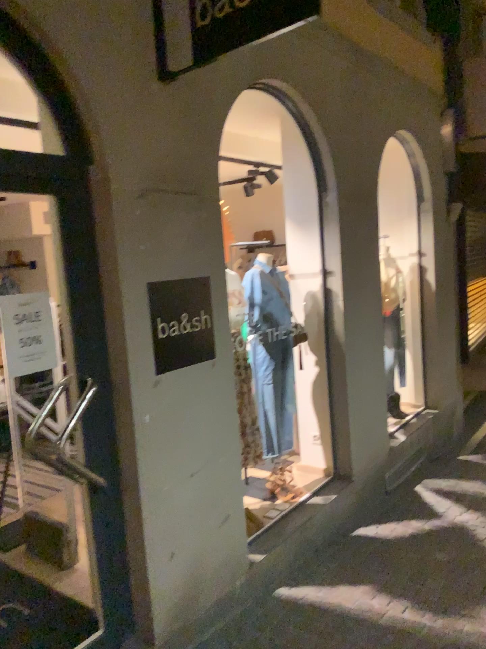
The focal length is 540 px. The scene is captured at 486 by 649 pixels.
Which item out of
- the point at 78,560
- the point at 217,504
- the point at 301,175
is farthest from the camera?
the point at 301,175

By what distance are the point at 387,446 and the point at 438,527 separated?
3.16 ft

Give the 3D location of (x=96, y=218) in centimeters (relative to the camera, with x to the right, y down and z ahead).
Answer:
(-58, -40, 216)

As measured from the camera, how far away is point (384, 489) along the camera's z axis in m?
4.34

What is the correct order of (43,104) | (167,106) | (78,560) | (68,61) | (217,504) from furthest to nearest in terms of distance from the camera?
1. (78,560)
2. (217,504)
3. (167,106)
4. (43,104)
5. (68,61)

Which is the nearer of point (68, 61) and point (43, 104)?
point (68, 61)

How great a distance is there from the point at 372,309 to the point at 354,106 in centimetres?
147

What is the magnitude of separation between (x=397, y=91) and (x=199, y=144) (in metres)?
2.76

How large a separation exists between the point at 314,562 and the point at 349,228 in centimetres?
221

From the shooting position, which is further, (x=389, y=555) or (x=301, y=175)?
(x=301, y=175)

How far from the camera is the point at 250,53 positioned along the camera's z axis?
2.83 meters

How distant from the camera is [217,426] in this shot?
266cm

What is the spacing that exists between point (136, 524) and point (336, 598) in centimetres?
124

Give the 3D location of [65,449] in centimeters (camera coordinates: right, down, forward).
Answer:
(-67, 50, 204)

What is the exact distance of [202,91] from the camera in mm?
2551

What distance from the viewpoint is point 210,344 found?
2.62 metres

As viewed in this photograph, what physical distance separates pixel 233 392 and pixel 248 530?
0.94m

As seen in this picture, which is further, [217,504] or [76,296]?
[217,504]

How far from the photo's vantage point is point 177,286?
242cm

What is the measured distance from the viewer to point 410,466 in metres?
4.75

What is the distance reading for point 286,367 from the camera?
356 centimetres

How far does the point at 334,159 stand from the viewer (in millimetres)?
3643

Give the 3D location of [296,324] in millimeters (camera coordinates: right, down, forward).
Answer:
(379, 50, 3756)
